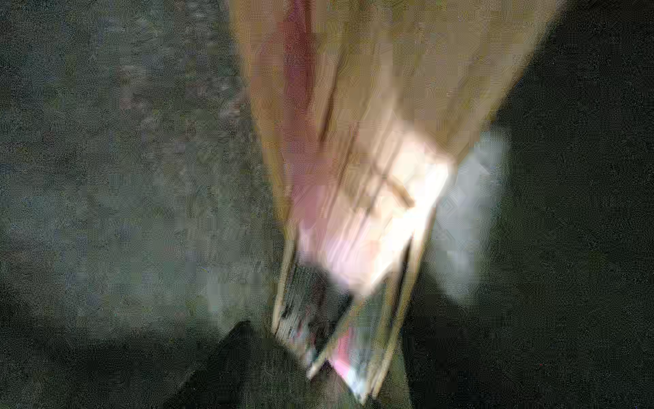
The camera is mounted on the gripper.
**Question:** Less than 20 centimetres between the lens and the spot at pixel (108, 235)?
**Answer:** Yes

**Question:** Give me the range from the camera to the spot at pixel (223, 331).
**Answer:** 11.5 centimetres

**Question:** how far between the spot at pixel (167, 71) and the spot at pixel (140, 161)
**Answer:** 3.5 centimetres

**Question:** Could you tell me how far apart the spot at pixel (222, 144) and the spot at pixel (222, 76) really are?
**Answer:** 2.1 centimetres

